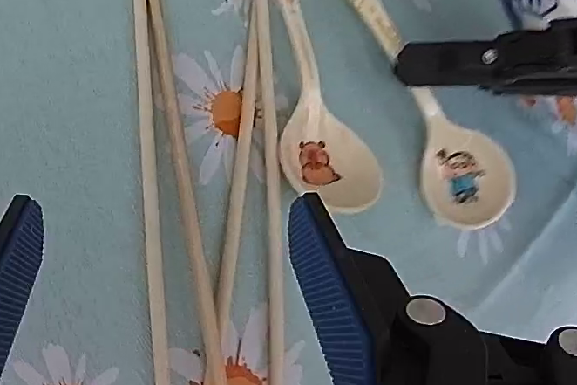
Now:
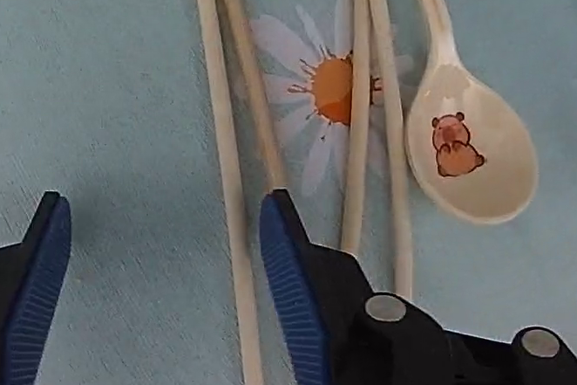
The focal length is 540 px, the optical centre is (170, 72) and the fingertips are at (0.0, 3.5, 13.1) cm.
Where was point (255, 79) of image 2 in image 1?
[172, 96]
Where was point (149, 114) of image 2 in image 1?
[91, 108]
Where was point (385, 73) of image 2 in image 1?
[266, 107]
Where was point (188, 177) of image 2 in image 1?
[115, 157]
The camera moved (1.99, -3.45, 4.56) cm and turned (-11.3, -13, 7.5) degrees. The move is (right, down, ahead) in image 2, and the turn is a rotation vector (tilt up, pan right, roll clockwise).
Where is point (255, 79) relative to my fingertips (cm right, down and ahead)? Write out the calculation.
Same point in image 1: (172, 96)
Lens distortion: small
Without the rotation = (172, 96) rotated by (11.3, 13, -7.5) degrees = (294, -21)
Parallax in y = -21 - 79 = -100 px
Pixels from centre = -21 - 72 = -93 px
Depth = (focal length * move down - pixels from centre * move ahead) / parallax = (540 * (-3.45) - (-93) * 4.56) / (-100) = (-1863 - (-424.08)) / (-100) = -1438.92 / (-100) = 14.4 cm
Right of the camera = (x - centre x) * depth / focal length = (255 - 170) * 14.4 / 540 = 2.3 cm
Down from the camera = (y - centre y) * depth / focal length = (79 - 72) * 14.4 / 540 = 0.2 cm
Offset = (right, down, depth) - fingertips = (2.3, 0.2, 14.4) - (0.0, 3.5, 13.1) = (2.3, -3.3, 1.3) cm
Is that point where the fingertips would close? no
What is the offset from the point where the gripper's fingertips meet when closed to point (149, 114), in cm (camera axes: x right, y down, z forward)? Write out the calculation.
Same point in image 1: (91, 108)
Lens distortion: small
Without the rotation = (91, 108) rotated by (11.3, 13, -7.5) degrees = (212, 3)
Parallax in y = 3 - 114 = -111 px
Pixels from centre = 3 - 72 = -69 px
Depth = (focal length * move down - pixels from centre * move ahead) / parallax = (540 * (-3.45) - (-69) * 4.56) / (-111) = (-1863 - (-314.64)) / (-111) = -1548.36 / (-111) = 13.9 cm
Right of the camera = (x - centre x) * depth / focal length = (149 - 170) * 13.9 / 540 = -0.5 cm
Down from the camera = (y - centre y) * depth / focal length = (114 - 72) * 13.9 / 540 = 1.1 cm
Offset = (right, down, depth) - fingertips = (-0.5, 1.1, 13.9) - (0.0, 3.5, 13.1) = (-0.5, -2.4, 0.8) cm
Is that point where the fingertips would close? no
